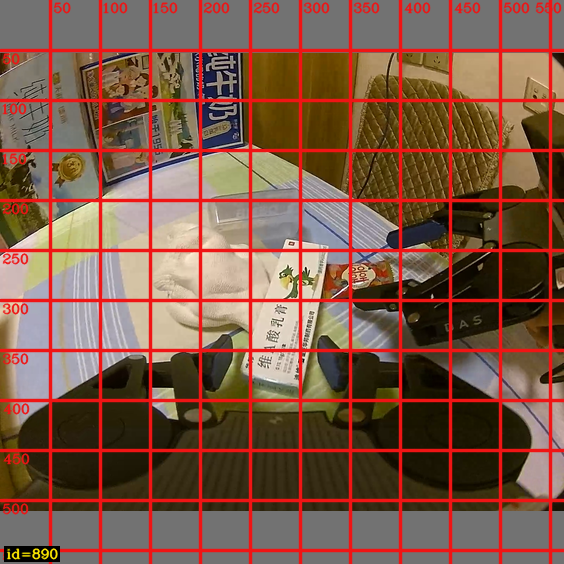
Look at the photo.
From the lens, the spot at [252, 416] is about 2.4 inches away.
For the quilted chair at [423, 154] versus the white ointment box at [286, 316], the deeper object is the quilted chair.
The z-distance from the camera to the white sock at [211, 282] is 7.0 inches.
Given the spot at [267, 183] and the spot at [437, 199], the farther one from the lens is the spot at [437, 199].
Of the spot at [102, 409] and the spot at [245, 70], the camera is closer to the spot at [102, 409].
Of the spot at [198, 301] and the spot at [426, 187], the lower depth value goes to the spot at [198, 301].
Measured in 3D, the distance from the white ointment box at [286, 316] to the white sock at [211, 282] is 2.2 inches.
